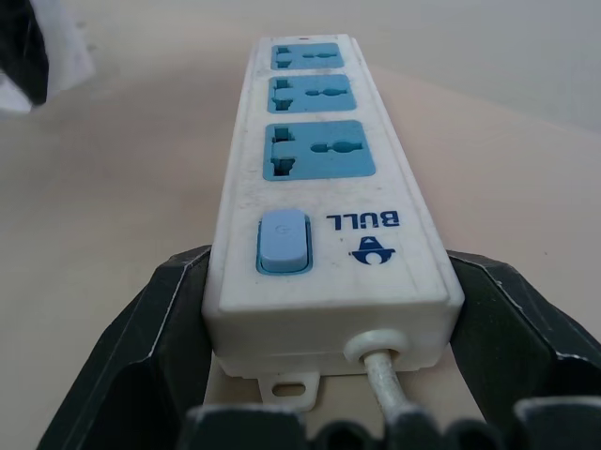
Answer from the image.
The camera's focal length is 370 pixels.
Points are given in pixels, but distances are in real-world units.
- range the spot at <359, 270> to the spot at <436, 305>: 1.7 centimetres
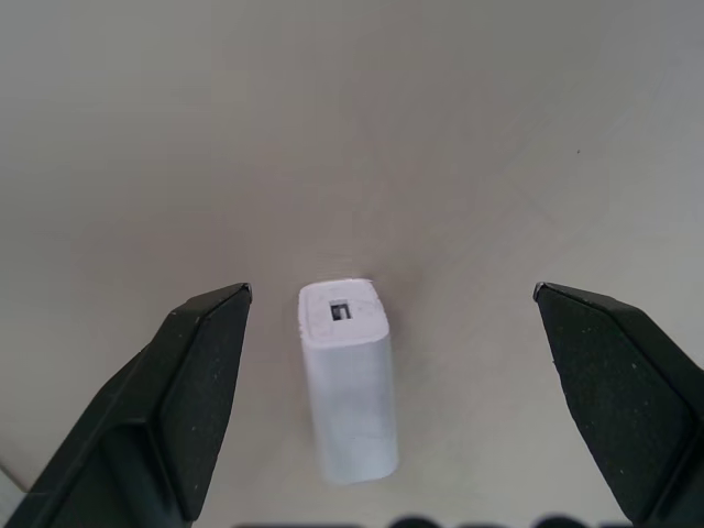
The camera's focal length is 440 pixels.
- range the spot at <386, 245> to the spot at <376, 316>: 2.3 centimetres
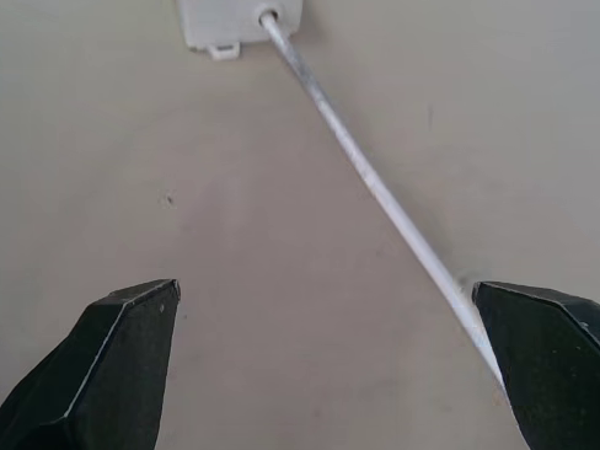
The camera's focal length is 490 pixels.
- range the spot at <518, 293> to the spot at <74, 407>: 7.3 centimetres
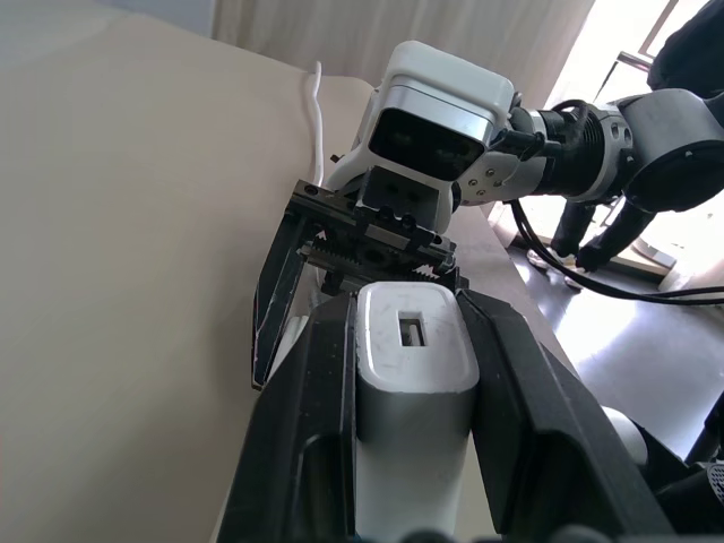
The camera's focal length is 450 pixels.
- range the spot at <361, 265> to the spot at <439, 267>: 3.3 centimetres
